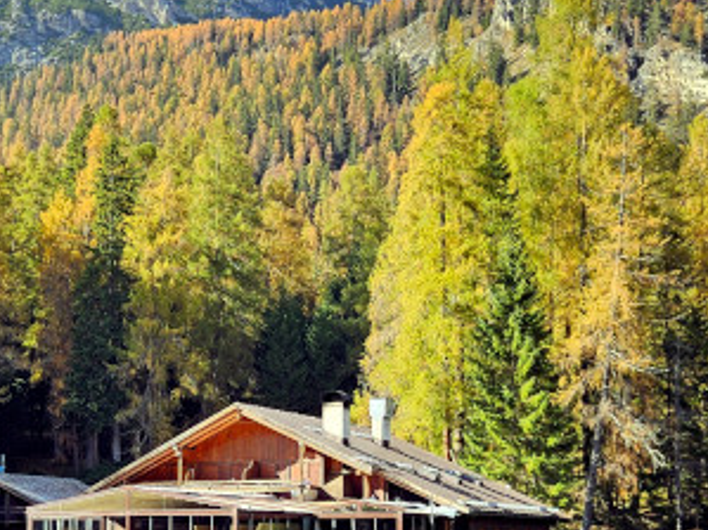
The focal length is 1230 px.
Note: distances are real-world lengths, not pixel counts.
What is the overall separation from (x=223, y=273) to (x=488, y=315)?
102 feet

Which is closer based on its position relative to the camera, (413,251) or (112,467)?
(413,251)

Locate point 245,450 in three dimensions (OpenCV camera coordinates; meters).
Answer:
(-4.31, 7.35, 47.94)

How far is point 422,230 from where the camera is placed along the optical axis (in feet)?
169

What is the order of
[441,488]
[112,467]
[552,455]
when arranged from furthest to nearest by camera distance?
[112,467], [552,455], [441,488]

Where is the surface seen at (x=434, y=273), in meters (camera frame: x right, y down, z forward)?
(3.22, 0.39, 50.52)

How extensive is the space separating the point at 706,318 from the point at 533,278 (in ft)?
33.1

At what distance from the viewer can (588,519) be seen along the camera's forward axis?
157 feet

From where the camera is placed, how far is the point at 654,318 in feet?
176

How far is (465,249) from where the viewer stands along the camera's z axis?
5157 centimetres

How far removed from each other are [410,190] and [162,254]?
94.3 feet

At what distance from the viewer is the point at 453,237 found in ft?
168

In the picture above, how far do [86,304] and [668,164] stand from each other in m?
36.3

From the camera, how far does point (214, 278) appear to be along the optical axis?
78226 millimetres

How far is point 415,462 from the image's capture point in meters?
46.3

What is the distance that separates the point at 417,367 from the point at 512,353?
3966 millimetres

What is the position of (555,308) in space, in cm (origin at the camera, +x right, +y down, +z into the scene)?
(835, 190, 5220)

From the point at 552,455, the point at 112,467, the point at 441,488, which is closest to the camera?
the point at 441,488

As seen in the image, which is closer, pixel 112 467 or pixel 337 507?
pixel 337 507

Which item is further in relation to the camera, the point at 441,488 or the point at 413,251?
the point at 413,251

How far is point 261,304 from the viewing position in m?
79.9

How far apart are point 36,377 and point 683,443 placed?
39843 mm

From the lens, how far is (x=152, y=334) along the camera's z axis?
74451 mm
